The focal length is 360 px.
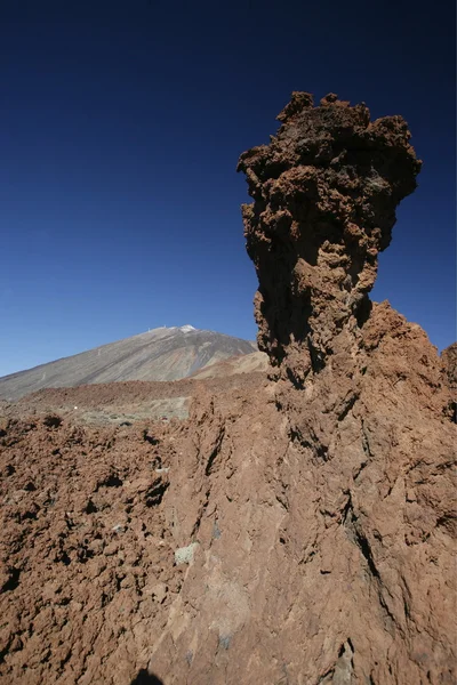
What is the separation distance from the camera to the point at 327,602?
3.91 metres

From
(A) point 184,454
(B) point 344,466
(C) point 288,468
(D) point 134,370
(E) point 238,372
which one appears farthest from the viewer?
(D) point 134,370

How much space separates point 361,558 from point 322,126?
4.91 metres

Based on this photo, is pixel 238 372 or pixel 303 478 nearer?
pixel 303 478

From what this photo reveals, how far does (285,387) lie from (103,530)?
13.4 feet

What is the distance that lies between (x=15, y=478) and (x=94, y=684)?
4.29 m

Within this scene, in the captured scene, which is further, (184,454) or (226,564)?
(184,454)

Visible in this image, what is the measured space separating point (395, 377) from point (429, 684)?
2747 mm

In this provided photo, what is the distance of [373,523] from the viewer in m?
3.74

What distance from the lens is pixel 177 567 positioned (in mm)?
5672

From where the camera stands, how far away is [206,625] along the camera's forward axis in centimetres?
468

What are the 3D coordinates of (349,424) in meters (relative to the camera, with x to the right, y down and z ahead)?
(1.40, 0.95, 4.16)

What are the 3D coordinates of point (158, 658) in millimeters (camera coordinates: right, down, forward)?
(-933, 4194, 4766)

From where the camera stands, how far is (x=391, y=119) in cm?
419

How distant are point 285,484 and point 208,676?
238 cm

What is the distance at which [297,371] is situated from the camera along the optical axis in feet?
16.1

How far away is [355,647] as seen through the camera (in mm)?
3736

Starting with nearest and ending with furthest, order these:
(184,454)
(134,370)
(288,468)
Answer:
(288,468), (184,454), (134,370)

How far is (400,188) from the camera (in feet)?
14.9

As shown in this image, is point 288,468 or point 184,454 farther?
point 184,454

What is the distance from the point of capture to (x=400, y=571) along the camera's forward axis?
350cm

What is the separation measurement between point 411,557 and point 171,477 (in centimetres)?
468

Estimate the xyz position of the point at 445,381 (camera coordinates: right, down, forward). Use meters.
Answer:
(2.49, 0.45, 4.13)
